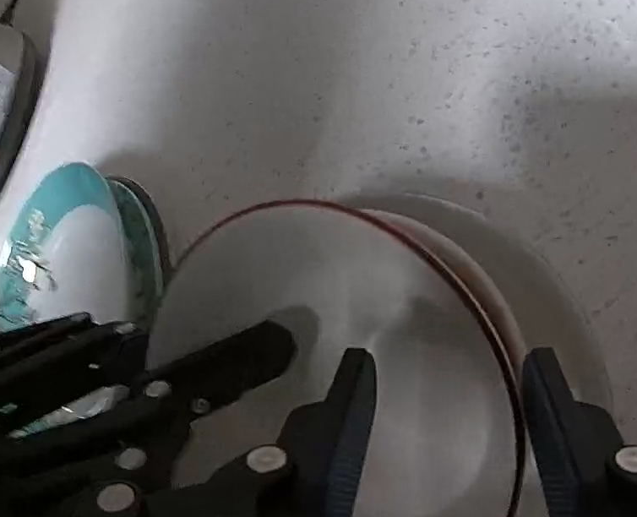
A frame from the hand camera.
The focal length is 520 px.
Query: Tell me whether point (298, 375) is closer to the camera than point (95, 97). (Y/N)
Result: Y
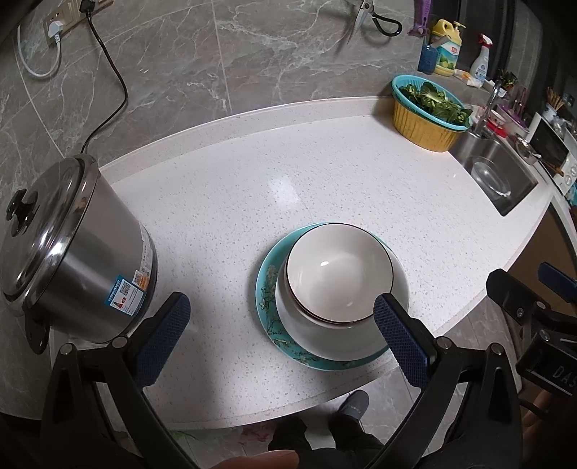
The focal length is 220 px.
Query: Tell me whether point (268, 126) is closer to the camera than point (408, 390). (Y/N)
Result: Y
